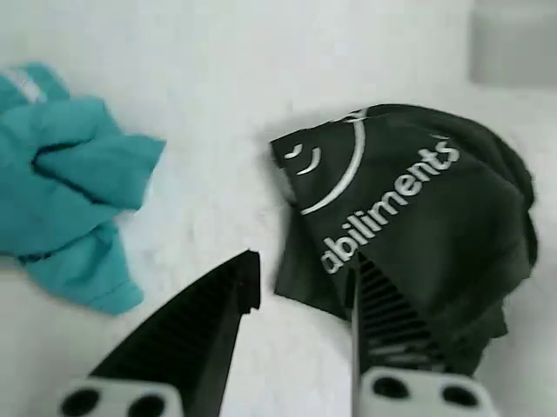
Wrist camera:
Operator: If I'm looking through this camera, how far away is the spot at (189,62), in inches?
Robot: 11.2 in.
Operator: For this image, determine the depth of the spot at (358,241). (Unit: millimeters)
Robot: 267 mm.
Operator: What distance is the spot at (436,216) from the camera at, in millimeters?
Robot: 267 mm.
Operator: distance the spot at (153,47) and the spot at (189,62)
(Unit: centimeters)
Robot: 2.8 cm.
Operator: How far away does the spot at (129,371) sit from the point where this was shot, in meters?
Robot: 0.082 m.
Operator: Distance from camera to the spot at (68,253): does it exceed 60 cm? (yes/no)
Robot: No.
